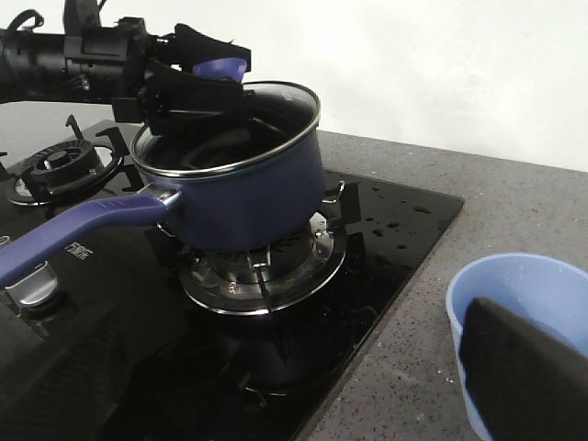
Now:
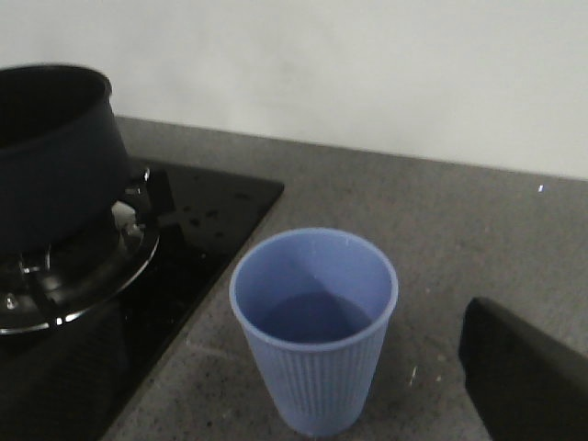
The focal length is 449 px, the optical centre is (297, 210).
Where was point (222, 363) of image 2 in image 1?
[413, 368]
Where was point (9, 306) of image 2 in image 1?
[232, 292]
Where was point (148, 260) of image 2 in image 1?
[339, 264]
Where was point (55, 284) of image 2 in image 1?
[267, 278]
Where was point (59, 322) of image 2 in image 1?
[272, 310]
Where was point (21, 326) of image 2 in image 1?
[242, 310]
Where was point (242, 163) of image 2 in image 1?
[418, 176]
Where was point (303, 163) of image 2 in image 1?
[483, 179]
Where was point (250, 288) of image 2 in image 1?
[460, 307]
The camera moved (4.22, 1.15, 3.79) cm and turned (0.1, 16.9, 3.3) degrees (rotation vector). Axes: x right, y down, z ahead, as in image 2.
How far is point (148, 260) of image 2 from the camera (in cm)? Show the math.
Same point in image 1: (339, 264)
Lens distortion: small
Without the rotation = (339, 264) rotated by (-0.1, -16.9, -3.3) degrees = (208, 267)
Disparity in x = 208 - 148 = 60 px
Pixels from centre = 208 - 297 = -89 px
Depth = (focal length · move right - pixels from centre · move ahead) / disparity = (449 · 4.22 - (-89) · 3.79) / 60 = (1894.78 - (-337.31)) / 60 = 2232.09 / 60 = 37.2 cm
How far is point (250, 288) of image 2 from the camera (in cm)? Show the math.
Same point in image 1: (460, 307)
Lens distortion: small
Without the rotation = (460, 307) rotated by (-0.1, -16.9, -3.3) degrees = (326, 297)
Disparity in x = 326 - 250 = 76 px
Pixels from centre = 326 - 297 = 29 px
Depth = (focal length · move right - pixels from centre · move ahead) / disparity = (449 · 4.22 - 29 · 3.79) / 76 = (1894.78 - 109.91) / 76 = 1784.87 / 76 = 23.5 cm
